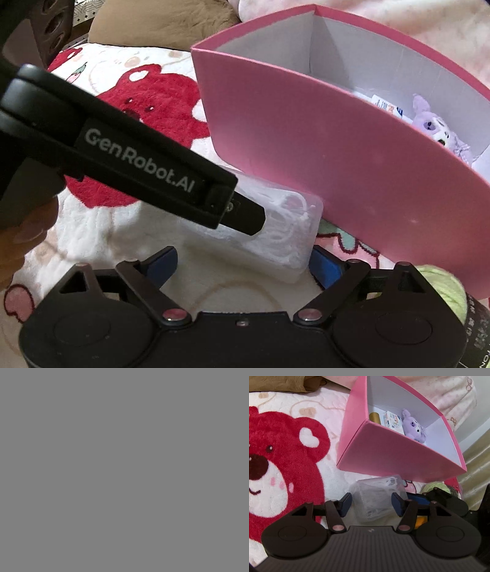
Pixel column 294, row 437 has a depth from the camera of 14.3 cm.
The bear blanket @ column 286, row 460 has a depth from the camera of 12.5 cm.
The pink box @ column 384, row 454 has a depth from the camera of 12.8 cm.
